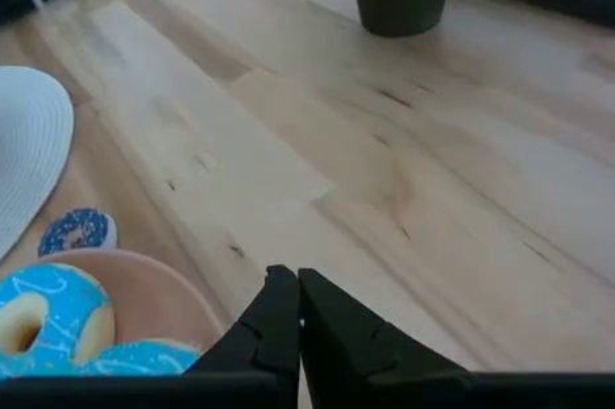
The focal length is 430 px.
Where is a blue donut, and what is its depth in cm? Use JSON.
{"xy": [86, 228], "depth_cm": 26.0}
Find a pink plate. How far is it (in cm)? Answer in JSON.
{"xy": [162, 308], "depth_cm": 21.4}
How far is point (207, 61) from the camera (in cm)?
38.0
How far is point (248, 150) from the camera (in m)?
0.295
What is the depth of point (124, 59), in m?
0.415
